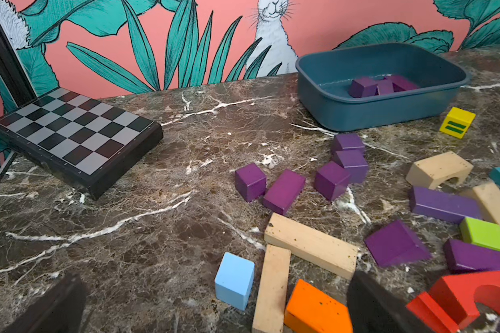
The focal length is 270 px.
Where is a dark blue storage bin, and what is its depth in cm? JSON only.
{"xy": [329, 69], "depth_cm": 52.0}
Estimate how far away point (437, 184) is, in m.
0.32
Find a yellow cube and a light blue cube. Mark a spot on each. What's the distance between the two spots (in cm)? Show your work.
Yellow cube: at (459, 117), depth ≈ 39.2 cm
Light blue cube: at (235, 269), depth ≈ 24.4 cm
Difference across the image ≈ 36.6 cm
Depth difference = 39.2 - 24.4 = 14.8 cm
Total distance = √(difference across the image² + depth difference²) = √(36.6² + 14.8²) = 39.5 cm
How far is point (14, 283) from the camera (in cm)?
27.8
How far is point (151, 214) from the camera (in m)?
0.33
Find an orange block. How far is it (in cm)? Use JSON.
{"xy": [315, 314], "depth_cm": 21.4}
